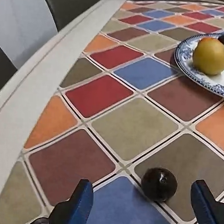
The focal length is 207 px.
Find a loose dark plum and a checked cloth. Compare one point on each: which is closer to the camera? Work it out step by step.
Loose dark plum: pixel (159, 184), depth: about 14.5 cm
Checked cloth: pixel (131, 121), depth: about 21.8 cm
Comparison: 14.5 < 21.8
Closer: loose dark plum
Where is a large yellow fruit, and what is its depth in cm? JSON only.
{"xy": [210, 56], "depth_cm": 23.9}
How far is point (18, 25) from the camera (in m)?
0.825
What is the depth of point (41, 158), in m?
0.189
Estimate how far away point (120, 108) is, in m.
0.234
